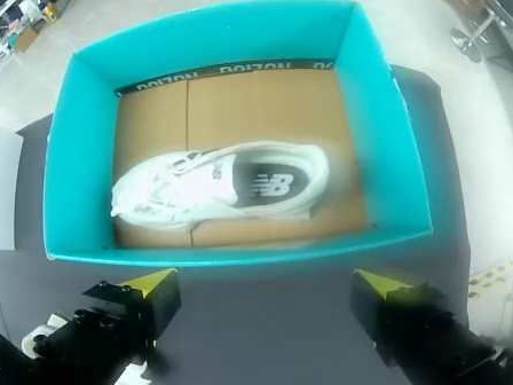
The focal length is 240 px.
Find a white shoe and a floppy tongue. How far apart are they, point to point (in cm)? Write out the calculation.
White shoe: pixel (175, 191), depth ≈ 24.9 cm
Floppy tongue: pixel (211, 180), depth ≈ 23.5 cm
Gap in the image plane ≈ 4.6 cm
Depth gap = 24.9 − 23.5 = 1.4 cm
Straight-line distance = √(gap in the image plane² + depth gap²) = √(4.6² + 1.4²) = 4.8 cm
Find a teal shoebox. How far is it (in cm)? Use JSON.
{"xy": [328, 33], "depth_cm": 28.3}
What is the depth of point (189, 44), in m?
0.283
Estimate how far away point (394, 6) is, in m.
1.309
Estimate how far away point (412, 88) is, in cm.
37.0
